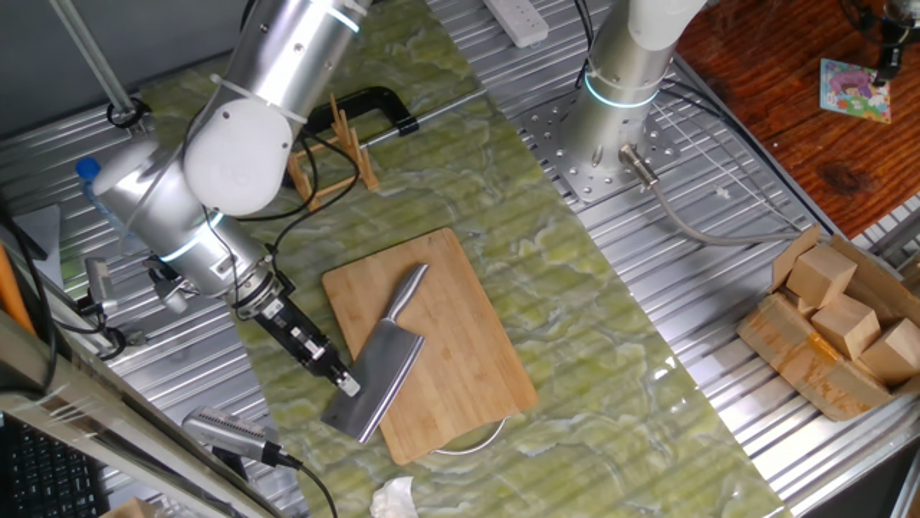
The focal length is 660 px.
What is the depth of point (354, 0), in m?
0.673
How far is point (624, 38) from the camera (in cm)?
96.6
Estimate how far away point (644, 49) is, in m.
0.971
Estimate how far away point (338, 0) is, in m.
0.663
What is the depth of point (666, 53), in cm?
99.6
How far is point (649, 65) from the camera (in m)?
1.002
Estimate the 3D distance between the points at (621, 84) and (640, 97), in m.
0.048
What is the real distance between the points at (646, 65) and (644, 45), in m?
0.044
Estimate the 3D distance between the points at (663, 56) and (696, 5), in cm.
10.0
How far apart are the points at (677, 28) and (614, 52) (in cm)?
9.6
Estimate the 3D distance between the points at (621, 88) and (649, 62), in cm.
6.3
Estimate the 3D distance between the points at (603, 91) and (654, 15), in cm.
17.9
